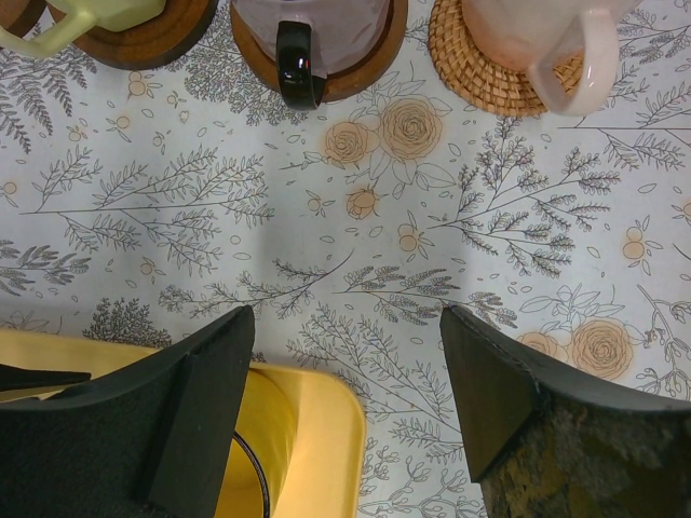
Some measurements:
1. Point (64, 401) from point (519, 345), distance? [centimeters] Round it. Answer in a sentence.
Taking depth into account, point (64, 401) and point (519, 345) are 9 centimetres apart.
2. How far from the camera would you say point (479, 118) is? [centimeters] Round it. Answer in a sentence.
From the lens, point (479, 118) is about 26 centimetres away.
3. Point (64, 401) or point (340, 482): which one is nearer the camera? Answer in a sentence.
Between point (64, 401) and point (340, 482), the one closer to the camera is point (64, 401).
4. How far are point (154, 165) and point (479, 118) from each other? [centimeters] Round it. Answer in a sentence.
As the crow flies, point (154, 165) to point (479, 118) is 21 centimetres.
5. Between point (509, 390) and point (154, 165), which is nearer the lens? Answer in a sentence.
Checking point (154, 165) against point (509, 390), the one with less depth is point (509, 390).
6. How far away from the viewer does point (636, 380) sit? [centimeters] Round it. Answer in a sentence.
The estimated depth of point (636, 380) from the camera is 26 centimetres.
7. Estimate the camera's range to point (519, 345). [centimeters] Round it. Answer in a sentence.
The distance between the camera and point (519, 345) comes out to 10 centimetres.
